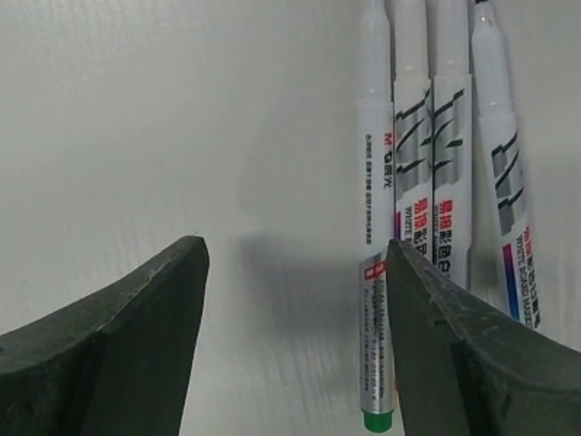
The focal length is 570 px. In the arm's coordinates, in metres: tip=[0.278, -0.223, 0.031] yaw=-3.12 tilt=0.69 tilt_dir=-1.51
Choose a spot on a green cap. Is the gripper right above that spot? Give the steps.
Green cap: pixel (379, 423)
Spot straight below the gripper: (324, 237)
Gap right in the picture ≈ 0.017 m
Gap up in the picture ≈ -0.057 m
Picture right, in the arm's axes = (cos(yaw), sin(yaw)) = (cos(-3.12), sin(-3.12)) = (-1.000, -0.022)
Picture up, in the arm's axes = (-sin(yaw), cos(yaw)) = (0.022, -1.000)
Move = gap right × picture right + gap up × picture up = 0.017 × (-1.000, -0.022) + (-0.057) × (0.022, -1.000) = (-0.018, 0.057) m
Target = tip + move = (0.278, -0.223) + (-0.018, 0.057) = (0.260, -0.166) m
Distance to move = √((-0.018)² + 0.057²) = 0.060 m
Lined up (within 0.02 m)? 0.060 ≥ 0.02, so no
